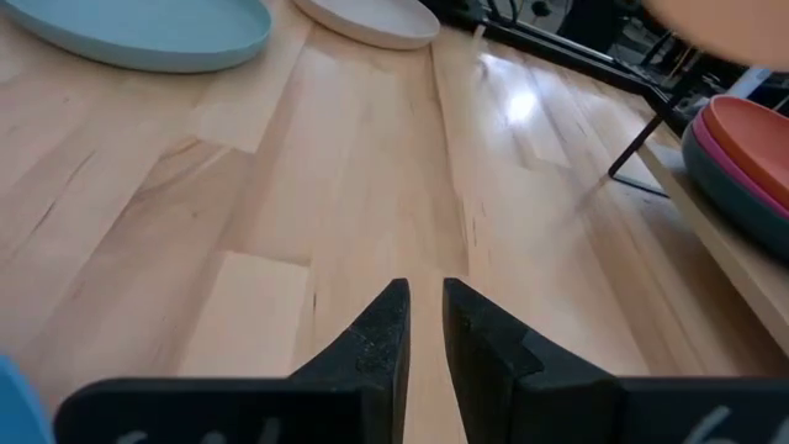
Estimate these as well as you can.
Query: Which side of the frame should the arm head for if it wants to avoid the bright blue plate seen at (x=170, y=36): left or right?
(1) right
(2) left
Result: (1) right
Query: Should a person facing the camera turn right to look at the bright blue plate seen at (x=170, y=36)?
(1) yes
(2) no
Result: (1) yes
